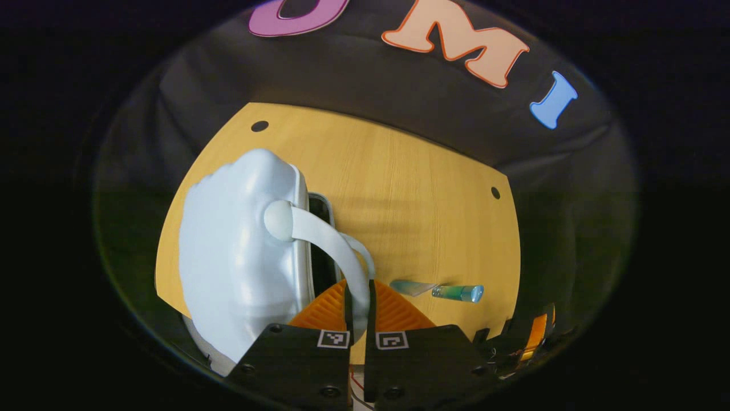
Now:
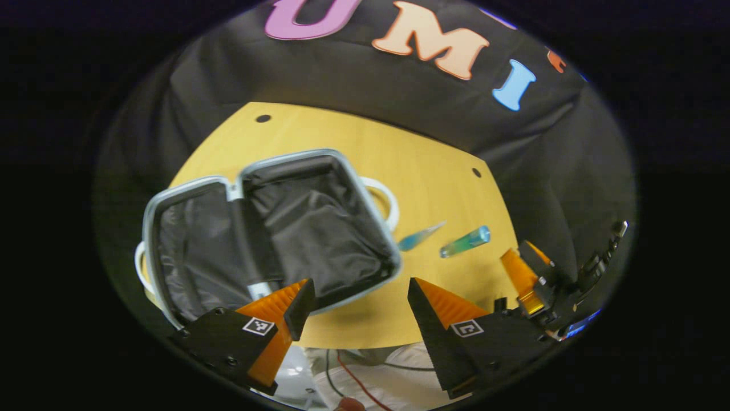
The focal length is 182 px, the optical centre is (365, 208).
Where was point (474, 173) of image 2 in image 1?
[492, 194]
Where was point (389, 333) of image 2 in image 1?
hidden
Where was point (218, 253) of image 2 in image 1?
hidden
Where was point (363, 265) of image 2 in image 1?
hidden
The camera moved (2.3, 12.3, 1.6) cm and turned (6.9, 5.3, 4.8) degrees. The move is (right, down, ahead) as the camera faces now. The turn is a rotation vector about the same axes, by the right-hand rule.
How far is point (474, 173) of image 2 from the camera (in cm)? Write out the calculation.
Match in image 1: (492, 194)
Lens distortion: too large to triangulate
Depth by eye ≈ 61.2 cm
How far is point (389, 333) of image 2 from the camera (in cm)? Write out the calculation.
Match in image 1: hidden, so can't triangulate
Depth by eye ≈ 25.4 cm
